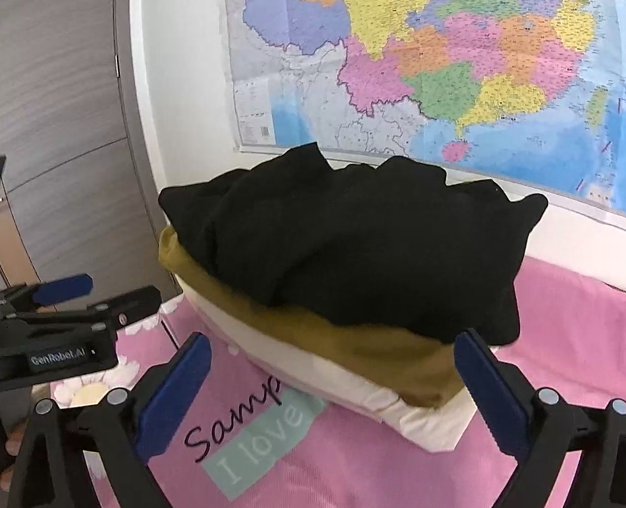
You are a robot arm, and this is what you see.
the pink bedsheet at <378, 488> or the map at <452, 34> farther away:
The map
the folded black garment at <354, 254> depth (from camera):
195 mm
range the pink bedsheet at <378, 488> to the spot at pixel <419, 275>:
200 mm
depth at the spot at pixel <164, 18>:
671 mm
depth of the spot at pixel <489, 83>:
244 mm
